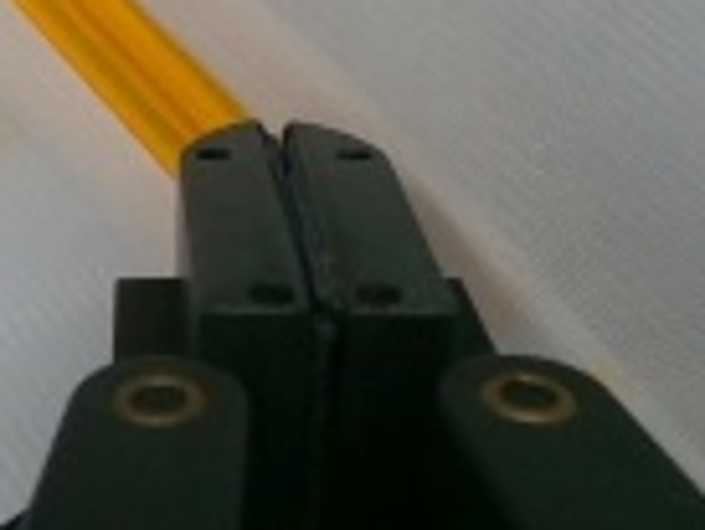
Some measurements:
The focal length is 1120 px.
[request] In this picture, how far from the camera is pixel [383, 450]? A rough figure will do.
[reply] about 80 mm
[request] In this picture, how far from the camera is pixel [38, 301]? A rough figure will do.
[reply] about 115 mm
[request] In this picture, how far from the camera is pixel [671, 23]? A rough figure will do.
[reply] about 130 mm
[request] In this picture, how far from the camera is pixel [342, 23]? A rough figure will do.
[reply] about 134 mm
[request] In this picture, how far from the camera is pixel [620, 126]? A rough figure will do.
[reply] about 128 mm
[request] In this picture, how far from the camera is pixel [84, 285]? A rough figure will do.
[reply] about 108 mm
